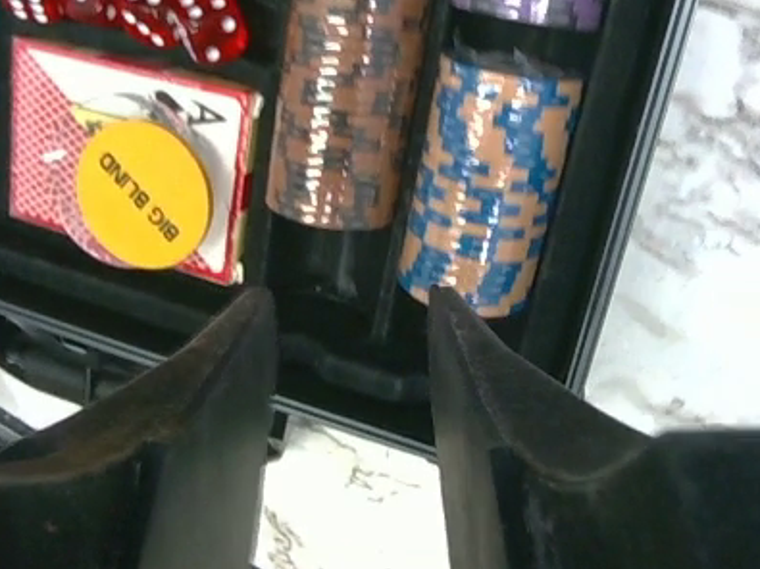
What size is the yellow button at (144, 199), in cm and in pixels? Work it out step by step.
True size ≈ 4.8 cm
Opposite edges: (144, 120), (144, 268)
Size in pixels = 268 - 120 = 148 px
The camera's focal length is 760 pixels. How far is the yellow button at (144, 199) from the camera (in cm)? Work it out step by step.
Depth = focal length · true size / size in pixels = 760 · 4.8 / 148 = 24.6 cm
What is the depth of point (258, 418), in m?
0.126
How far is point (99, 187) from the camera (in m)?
0.239
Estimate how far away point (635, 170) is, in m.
0.180
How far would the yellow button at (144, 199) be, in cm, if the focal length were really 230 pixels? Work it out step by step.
Depth = focal length · true size / size in pixels = 230 · 4.8 / 148 = 7.5 cm
